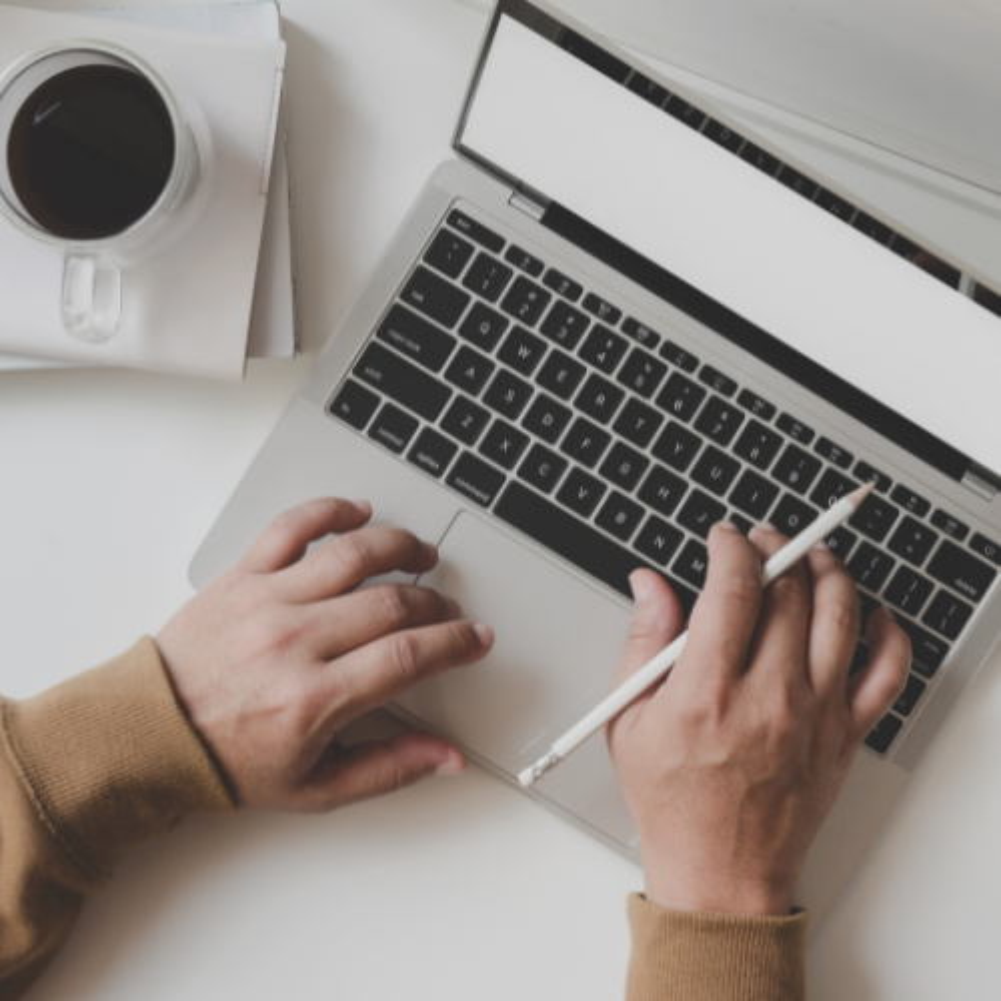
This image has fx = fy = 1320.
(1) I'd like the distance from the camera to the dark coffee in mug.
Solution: approx. 519 mm
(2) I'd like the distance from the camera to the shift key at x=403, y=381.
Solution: approx. 541 mm
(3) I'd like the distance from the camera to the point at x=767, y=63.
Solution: approx. 553 mm
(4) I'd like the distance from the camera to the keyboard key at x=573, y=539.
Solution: approx. 541 mm
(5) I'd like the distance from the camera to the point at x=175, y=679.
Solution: approx. 530 mm
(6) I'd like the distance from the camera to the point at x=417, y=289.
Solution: approx. 543 mm
